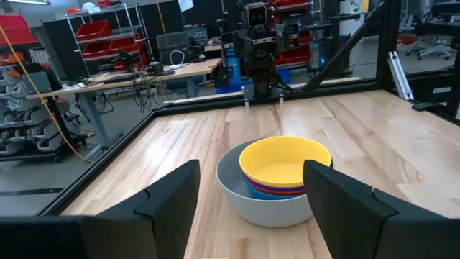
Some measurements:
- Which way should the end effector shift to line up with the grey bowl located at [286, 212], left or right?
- right
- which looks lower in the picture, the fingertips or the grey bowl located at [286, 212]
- the grey bowl located at [286, 212]
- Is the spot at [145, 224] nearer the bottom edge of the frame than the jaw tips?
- yes
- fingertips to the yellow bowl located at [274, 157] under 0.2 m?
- no
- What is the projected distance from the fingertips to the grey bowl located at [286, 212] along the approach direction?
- 11.7 cm
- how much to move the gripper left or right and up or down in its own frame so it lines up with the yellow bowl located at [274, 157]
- right 5.2 cm and down 9.9 cm
